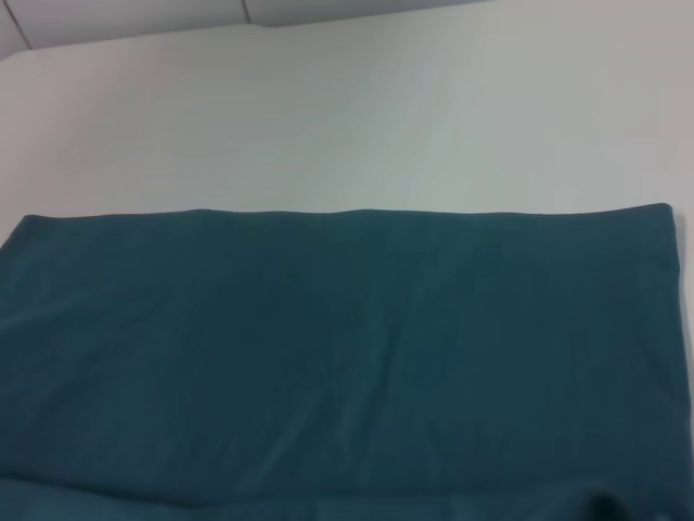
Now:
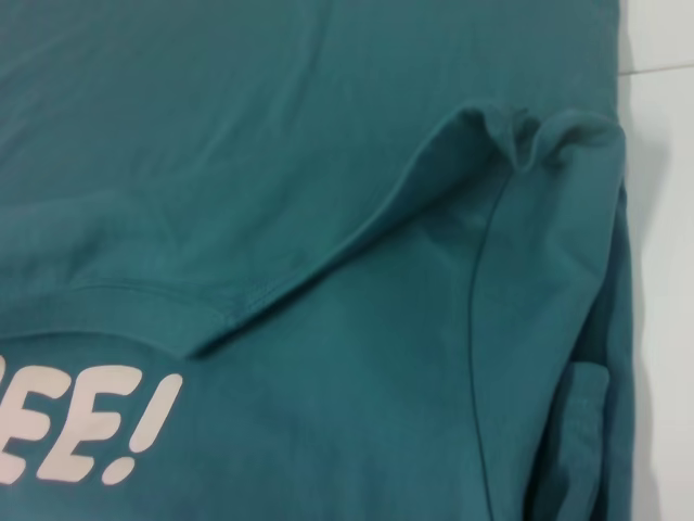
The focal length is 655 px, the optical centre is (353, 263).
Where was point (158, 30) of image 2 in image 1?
[224, 299]
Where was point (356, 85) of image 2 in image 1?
[427, 413]
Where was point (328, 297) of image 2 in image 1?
out of view
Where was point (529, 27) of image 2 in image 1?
[602, 394]
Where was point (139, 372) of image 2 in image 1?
out of view
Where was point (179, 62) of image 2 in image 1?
[244, 340]
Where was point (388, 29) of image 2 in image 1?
[459, 357]
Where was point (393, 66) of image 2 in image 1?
[465, 402]
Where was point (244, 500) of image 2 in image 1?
out of view
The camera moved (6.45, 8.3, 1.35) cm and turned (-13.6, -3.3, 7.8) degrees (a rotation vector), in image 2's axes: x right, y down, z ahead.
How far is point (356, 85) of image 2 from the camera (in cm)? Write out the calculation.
Match in image 1: (427, 413)
Lens distortion: small
Corrected for the turn = (427, 413) rotated by (13.6, 3.3, -7.8) degrees = (472, 242)
Parallax in y = 242 − 85 = 157 px
Pixels from centre = 242 − 263 = -21 px
Depth = (focal length × move down − pixels from centre × move ahead) ÷ parallax = (655 × 8.3 − (-21) × 1.35) ÷ 157 = (5436.5 − (-28.35)) ÷ 157 = 5464.85 ÷ 157 = 34.8 cm
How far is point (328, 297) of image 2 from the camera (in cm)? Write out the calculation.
Match in image 1: out of view, so can't triangulate
Estimated depth ≈ 28.0 cm
